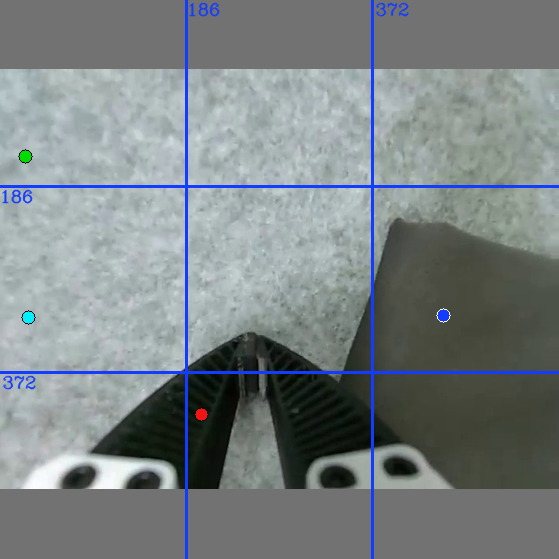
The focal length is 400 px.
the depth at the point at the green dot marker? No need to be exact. 108 millimeters
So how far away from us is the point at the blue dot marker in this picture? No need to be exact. 115 millimeters
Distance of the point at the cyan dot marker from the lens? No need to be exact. 112 millimeters
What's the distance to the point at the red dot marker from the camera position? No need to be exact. 92 millimeters
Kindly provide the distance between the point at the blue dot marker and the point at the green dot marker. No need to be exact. 125 millimeters
